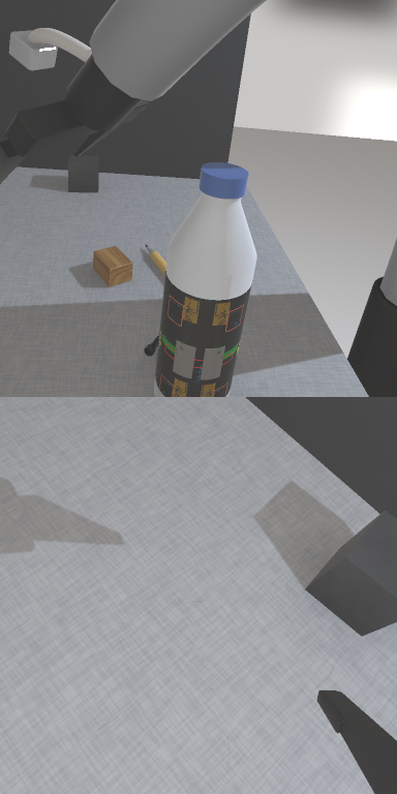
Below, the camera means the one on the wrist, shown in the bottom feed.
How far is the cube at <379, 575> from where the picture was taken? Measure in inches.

approx. 8.3 in

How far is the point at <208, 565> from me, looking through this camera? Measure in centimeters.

approx. 24.4 cm

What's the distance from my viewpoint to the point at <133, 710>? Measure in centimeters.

approx. 19.9 cm

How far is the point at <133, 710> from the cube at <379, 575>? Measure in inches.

approx. 6.1 in

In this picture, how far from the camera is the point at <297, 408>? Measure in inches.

approx. 20.6 in

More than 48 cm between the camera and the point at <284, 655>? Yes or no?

no

